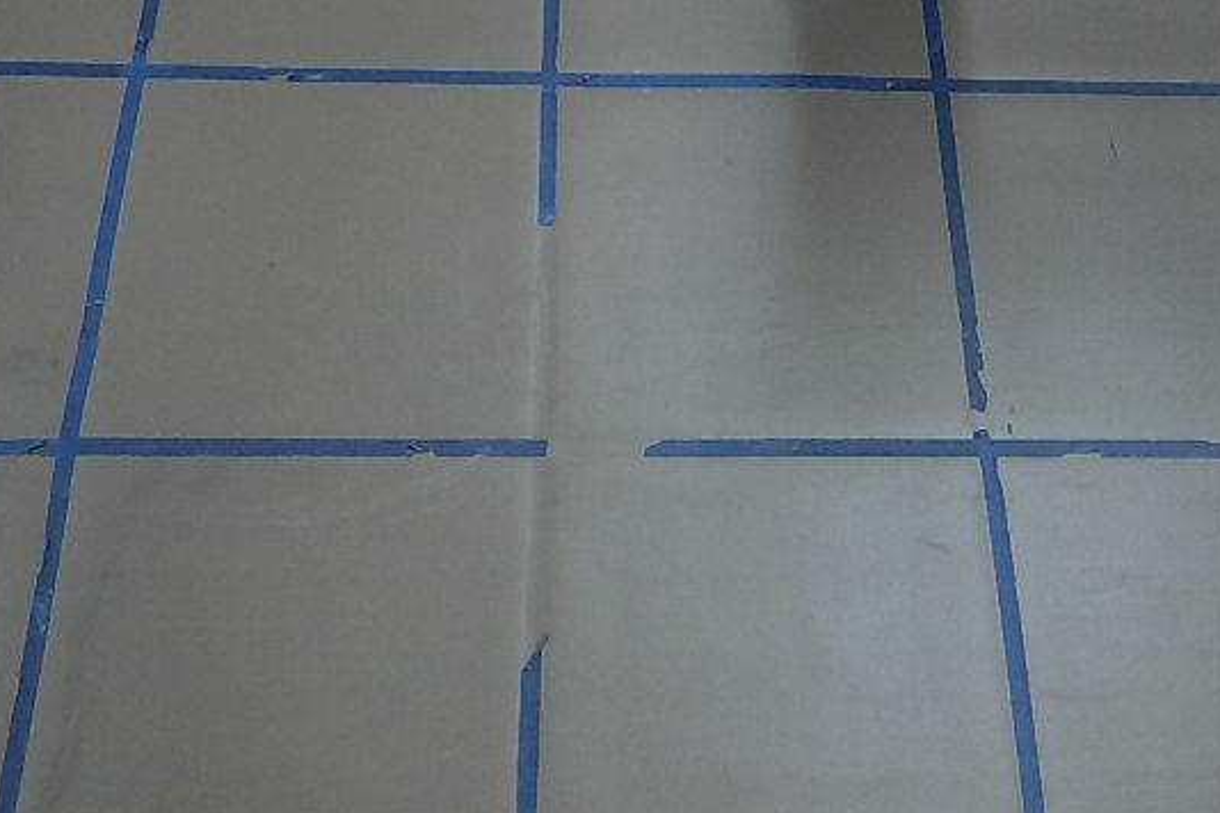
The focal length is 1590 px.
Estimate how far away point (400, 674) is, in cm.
79.1
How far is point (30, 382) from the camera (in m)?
0.857
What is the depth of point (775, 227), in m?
0.926
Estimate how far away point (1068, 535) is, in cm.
84.0
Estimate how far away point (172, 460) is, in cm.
83.7
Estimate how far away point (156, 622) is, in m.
0.798
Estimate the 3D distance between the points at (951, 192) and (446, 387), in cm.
31.7
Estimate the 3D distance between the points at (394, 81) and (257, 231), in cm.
12.5
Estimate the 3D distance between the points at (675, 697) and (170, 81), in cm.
46.8
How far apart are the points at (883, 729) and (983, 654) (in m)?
0.065
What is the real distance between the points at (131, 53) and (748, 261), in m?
0.394
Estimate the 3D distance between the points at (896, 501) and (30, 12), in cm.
60.0
